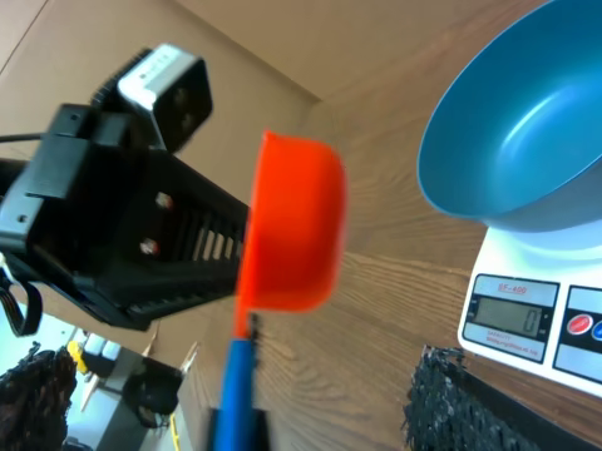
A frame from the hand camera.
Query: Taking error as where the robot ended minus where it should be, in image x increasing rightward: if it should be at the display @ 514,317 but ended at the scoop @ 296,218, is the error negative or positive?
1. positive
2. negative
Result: 2.
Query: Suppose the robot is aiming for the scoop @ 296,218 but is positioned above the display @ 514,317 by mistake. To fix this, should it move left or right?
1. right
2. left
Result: 2.
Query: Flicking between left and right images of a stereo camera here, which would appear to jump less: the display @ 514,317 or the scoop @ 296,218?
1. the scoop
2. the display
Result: 2.
